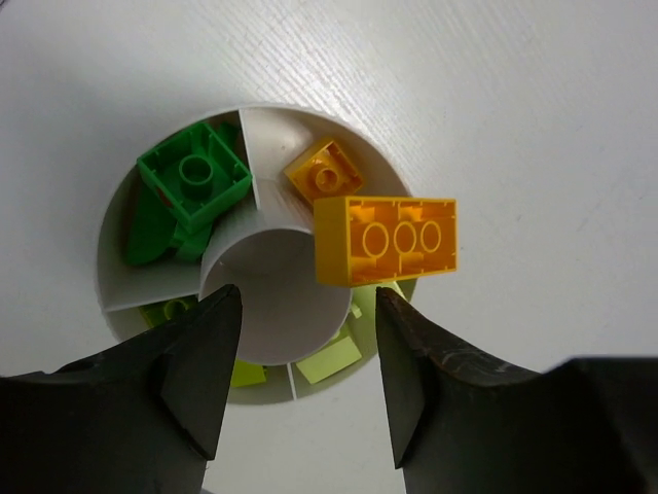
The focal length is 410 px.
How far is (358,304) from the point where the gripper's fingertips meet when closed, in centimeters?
6.6

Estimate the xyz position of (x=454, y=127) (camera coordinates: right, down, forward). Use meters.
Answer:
(0.093, -0.086, 0.280)

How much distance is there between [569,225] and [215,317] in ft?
1.06

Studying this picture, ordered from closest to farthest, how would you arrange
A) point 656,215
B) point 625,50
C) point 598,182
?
point 625,50 < point 598,182 < point 656,215

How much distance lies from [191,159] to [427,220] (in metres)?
0.10

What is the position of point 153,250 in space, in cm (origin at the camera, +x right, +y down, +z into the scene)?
(-8.1, 0.0, 19.6)

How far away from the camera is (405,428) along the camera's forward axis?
9.6 centimetres

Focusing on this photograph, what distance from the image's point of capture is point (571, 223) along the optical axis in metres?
0.33

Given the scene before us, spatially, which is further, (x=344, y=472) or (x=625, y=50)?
(x=344, y=472)

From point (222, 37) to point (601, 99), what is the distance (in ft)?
0.91

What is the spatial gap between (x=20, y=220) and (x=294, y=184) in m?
0.17

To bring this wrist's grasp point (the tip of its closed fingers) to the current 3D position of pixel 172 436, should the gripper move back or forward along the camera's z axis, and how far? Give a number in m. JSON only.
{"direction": "back", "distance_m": 0.065}

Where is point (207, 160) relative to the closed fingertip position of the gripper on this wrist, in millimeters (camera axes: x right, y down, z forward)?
(-41, -53, 13)

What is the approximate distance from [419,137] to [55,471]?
269mm

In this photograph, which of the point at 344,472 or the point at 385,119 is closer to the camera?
the point at 385,119

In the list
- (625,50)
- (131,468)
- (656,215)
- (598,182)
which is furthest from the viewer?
(656,215)

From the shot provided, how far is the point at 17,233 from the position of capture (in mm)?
240

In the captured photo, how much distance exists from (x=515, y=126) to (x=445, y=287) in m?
0.13

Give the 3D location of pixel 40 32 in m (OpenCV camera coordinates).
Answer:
(-0.147, -0.114, 0.209)

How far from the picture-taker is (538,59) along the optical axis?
0.908ft

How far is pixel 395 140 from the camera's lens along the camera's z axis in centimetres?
27.4

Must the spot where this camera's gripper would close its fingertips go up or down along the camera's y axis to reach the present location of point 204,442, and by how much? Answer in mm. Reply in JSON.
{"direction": "down", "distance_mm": 33}

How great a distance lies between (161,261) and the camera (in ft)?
0.66

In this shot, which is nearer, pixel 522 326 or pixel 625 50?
pixel 625 50

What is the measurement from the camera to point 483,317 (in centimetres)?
34.6

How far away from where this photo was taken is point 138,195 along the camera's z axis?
18.4 centimetres

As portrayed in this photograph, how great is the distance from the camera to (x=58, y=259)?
251 mm
